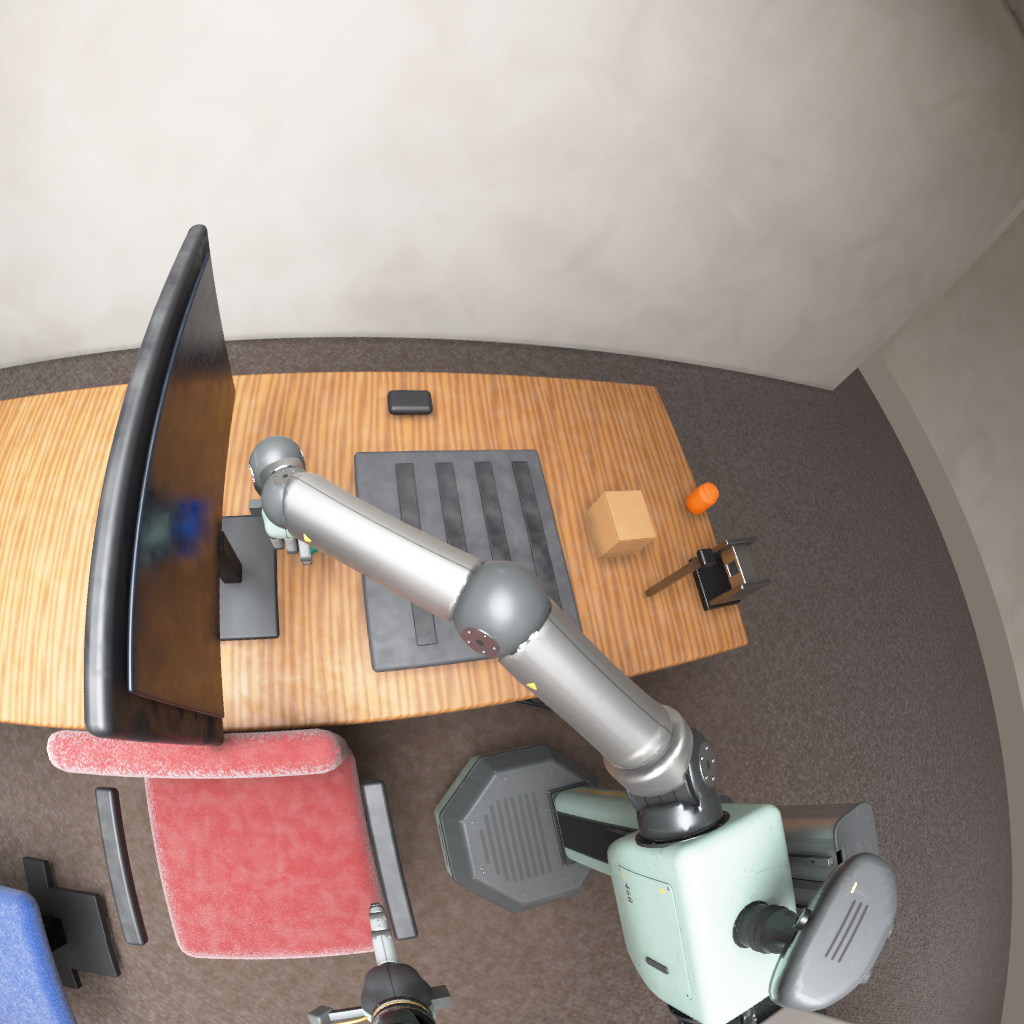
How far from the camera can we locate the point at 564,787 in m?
1.32

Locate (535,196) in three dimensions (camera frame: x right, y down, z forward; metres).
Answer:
(0.094, -1.257, 1.693)

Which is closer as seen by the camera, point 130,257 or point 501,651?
point 501,651

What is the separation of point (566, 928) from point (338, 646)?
139.4 cm

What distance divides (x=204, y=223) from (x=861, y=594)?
3.84 m

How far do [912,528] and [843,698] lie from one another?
1.91 m

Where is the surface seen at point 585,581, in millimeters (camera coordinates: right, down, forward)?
(165, 156, 1091)

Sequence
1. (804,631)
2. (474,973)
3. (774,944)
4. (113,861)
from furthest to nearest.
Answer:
1. (804,631)
2. (474,973)
3. (113,861)
4. (774,944)

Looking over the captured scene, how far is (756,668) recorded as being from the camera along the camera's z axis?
2.02 m

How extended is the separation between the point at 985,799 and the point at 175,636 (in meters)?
4.87

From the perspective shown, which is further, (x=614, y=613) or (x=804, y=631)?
(x=804, y=631)

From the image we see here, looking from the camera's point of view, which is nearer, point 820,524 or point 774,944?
point 774,944

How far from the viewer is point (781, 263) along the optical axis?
2.16 m

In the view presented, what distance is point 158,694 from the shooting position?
14.17 inches

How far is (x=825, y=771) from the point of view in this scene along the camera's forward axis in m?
1.87

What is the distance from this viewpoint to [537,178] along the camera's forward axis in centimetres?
161.5

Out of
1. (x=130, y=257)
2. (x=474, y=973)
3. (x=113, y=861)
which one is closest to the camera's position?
(x=113, y=861)

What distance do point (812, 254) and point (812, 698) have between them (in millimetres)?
2346

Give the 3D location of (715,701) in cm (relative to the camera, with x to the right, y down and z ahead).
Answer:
(86.9, 80.9, 188.4)

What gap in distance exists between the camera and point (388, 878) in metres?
0.77

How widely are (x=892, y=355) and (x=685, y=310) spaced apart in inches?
153.40

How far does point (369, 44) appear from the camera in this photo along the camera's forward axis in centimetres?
100.1

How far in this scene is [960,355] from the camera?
343.3 cm
